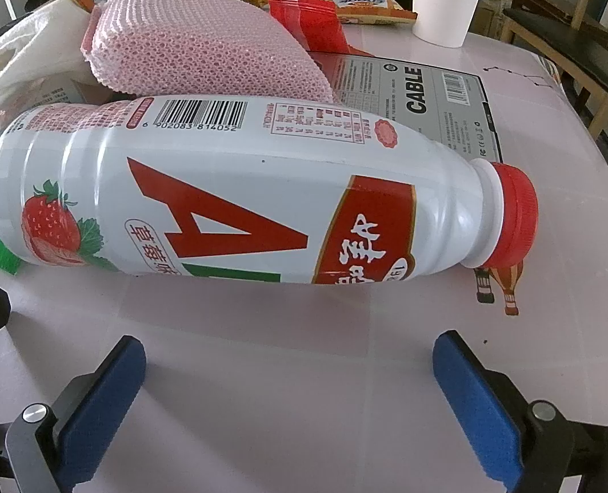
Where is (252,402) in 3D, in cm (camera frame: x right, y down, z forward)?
(-1.7, 5.3, 10.9)

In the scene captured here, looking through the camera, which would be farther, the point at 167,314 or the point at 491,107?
the point at 491,107

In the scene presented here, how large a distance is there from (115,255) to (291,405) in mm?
74

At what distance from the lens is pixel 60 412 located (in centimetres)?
6.6

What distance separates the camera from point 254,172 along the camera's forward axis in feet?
0.274

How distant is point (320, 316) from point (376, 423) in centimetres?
4.4

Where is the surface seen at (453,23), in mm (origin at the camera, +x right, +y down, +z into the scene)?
(138, -202, 250)

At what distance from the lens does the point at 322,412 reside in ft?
0.353

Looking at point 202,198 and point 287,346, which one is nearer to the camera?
point 202,198

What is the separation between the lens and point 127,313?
0.126 meters

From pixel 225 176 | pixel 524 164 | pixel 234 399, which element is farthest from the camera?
pixel 524 164

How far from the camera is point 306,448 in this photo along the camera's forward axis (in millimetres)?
100

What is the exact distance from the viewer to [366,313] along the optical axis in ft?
0.423

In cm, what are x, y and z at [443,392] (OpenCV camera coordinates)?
(4.9, 5.1, 10.9)

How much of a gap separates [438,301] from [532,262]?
2.31 inches

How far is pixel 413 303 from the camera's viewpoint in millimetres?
131

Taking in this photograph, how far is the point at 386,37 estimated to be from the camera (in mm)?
274

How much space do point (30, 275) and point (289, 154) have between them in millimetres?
146

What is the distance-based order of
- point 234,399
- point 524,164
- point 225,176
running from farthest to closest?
1. point 524,164
2. point 234,399
3. point 225,176

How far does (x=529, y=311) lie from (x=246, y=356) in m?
0.119

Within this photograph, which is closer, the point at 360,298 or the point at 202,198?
the point at 202,198

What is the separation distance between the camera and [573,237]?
0.498 feet

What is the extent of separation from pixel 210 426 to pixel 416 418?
70 mm
